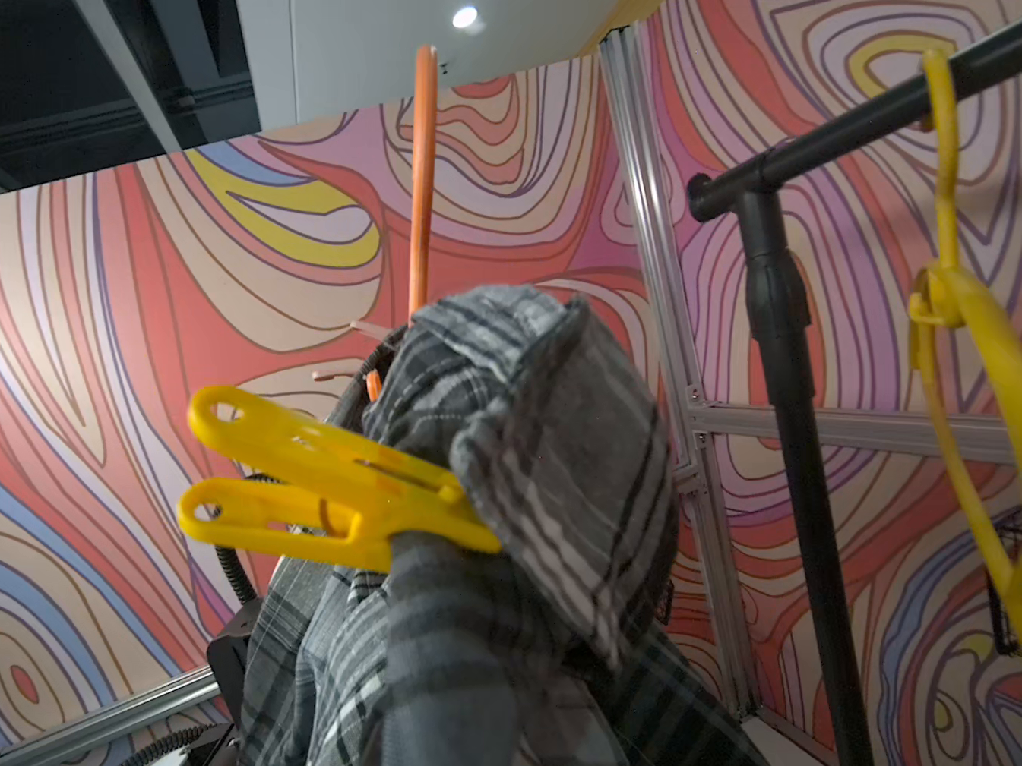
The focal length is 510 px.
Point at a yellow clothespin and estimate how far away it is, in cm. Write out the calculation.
Location: (361, 491)
Endpoints: (331, 563), (352, 433)
Size in pixels = √((352 - 331)² + (563 - 433)²) = 132 px
Real size ≈ 2.4 cm
Depth = focal length × real size / size in pixels = 510 × 2.4 / 132 = 9.3 cm
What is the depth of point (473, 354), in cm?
10.4
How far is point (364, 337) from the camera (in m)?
0.653
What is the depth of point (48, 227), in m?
0.558
